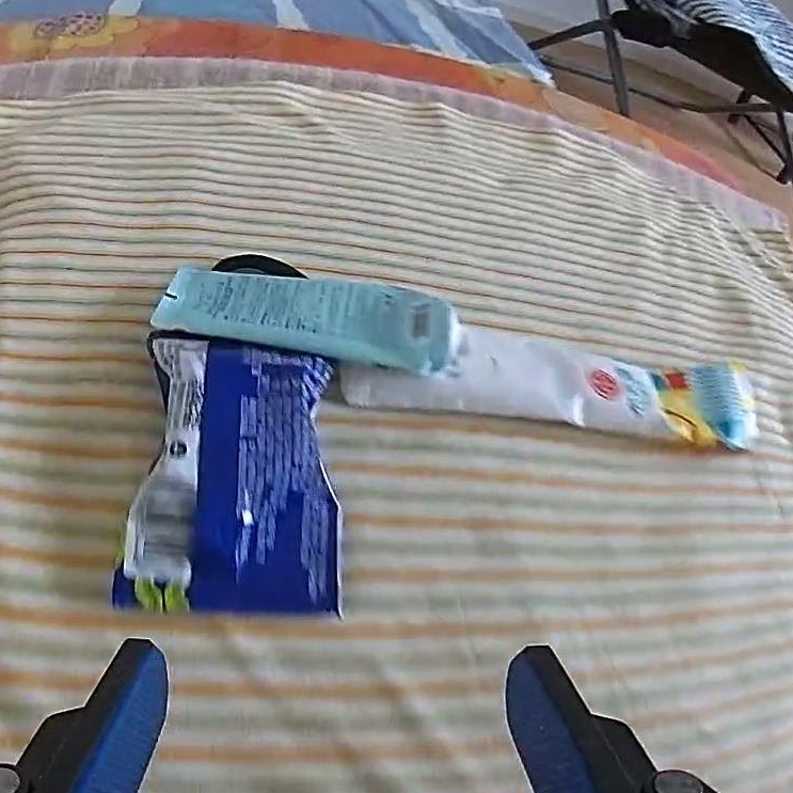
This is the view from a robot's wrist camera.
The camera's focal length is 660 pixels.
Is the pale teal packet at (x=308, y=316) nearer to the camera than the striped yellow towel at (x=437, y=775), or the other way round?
the striped yellow towel
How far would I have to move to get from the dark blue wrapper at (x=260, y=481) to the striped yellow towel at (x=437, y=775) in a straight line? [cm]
9.8 cm
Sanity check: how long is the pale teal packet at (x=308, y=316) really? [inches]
4.1 in
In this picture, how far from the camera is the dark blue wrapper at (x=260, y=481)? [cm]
18.8 cm
